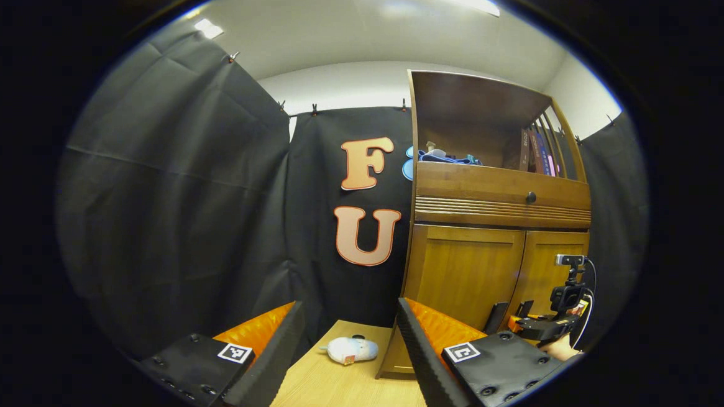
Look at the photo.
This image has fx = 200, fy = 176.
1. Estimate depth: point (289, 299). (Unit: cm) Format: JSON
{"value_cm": 87.6}
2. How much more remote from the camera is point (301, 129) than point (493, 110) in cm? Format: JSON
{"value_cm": 47.5}
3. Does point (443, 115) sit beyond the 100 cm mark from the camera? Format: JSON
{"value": false}
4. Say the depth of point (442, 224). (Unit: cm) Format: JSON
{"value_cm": 40.5}
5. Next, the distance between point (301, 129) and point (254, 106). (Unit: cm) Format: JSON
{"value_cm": 41.7}
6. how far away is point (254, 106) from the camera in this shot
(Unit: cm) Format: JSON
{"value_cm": 72.8}
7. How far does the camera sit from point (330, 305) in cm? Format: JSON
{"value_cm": 95.1}
